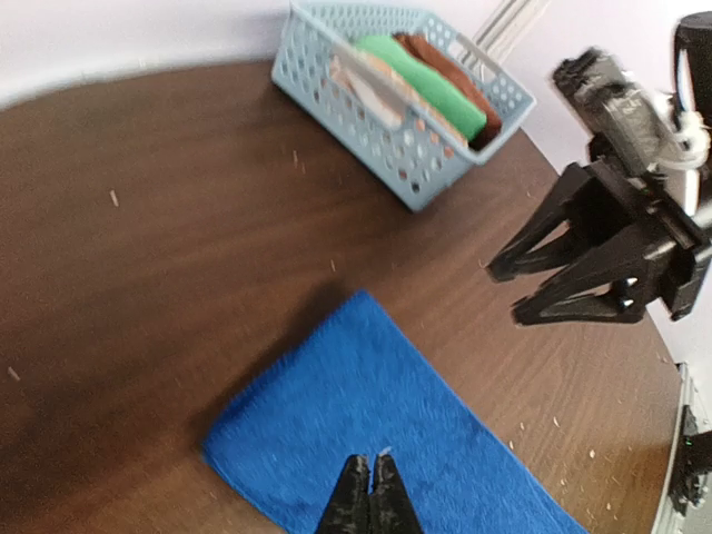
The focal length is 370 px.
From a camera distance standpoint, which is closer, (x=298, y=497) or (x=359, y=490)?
(x=359, y=490)

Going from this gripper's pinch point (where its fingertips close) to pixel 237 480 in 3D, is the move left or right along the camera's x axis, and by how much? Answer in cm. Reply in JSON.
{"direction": "left", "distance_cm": 6.3}

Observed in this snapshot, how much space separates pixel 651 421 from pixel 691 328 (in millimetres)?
252

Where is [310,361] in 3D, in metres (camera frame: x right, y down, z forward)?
(-0.030, 0.046, 0.203)

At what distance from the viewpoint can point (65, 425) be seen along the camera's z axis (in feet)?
0.44

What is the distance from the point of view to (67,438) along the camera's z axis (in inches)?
5.21

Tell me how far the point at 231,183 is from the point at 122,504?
214mm

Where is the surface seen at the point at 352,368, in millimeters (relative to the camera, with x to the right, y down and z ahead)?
(-8, 52, 213)

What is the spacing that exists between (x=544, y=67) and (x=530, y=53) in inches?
1.49

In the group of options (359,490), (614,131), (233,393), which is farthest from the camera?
(233,393)

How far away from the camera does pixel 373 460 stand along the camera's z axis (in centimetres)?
19.4

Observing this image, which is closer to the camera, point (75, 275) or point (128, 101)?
point (75, 275)

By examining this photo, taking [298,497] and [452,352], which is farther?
[452,352]

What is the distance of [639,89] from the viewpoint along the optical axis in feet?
0.31

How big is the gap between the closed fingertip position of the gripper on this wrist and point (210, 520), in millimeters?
117

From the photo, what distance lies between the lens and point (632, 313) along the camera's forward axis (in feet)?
0.54

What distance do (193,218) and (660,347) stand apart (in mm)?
663

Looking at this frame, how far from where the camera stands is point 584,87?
0.11 metres

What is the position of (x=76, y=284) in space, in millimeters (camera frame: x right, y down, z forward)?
(-163, 3, 168)

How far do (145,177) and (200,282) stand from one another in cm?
8.9

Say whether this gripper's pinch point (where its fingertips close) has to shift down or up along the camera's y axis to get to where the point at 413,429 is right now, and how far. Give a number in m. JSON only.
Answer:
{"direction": "down", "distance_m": 0.038}

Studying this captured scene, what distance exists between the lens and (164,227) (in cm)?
21.0

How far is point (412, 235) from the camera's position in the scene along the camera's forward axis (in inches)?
12.13

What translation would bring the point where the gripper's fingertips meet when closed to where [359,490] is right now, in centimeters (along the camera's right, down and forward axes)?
(-0.2, -0.5, -1.8)

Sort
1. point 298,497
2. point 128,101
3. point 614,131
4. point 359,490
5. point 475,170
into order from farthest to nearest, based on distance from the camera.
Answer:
1. point 475,170
2. point 128,101
3. point 298,497
4. point 614,131
5. point 359,490

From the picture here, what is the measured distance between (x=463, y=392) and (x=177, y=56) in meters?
0.39

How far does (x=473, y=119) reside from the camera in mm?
312
